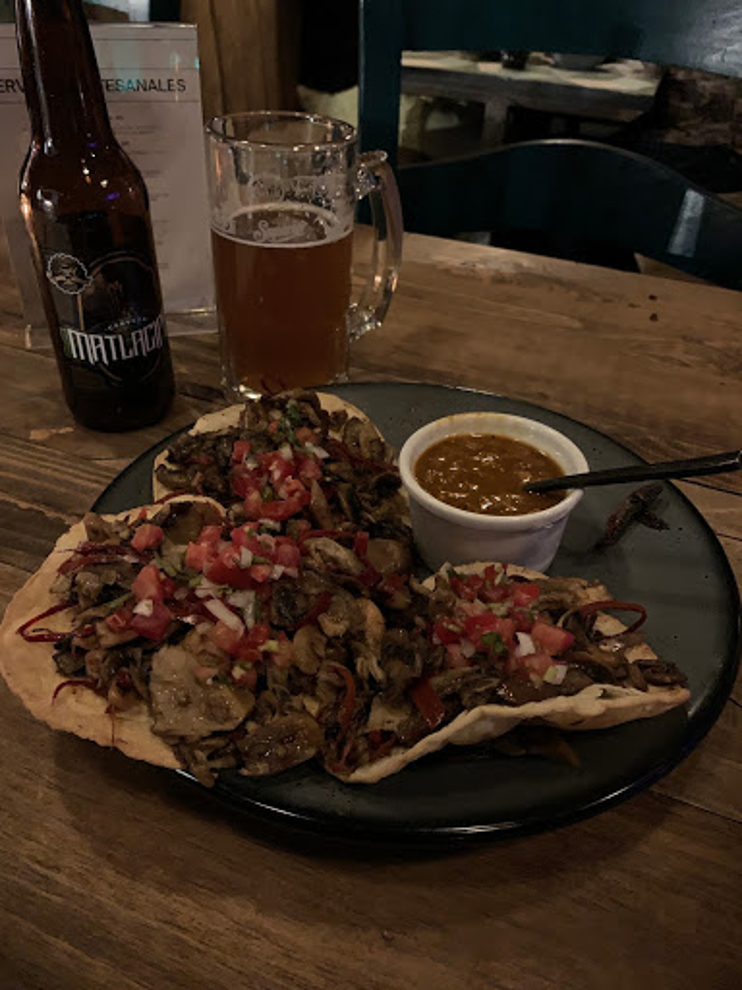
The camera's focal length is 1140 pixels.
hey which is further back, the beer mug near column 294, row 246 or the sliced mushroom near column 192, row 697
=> beer mug
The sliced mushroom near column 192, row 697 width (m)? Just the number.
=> 0.037
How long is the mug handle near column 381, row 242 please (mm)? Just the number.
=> 99
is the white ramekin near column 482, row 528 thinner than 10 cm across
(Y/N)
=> Y
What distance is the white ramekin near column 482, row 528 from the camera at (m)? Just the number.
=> 0.490
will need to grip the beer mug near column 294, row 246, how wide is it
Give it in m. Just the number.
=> 0.095
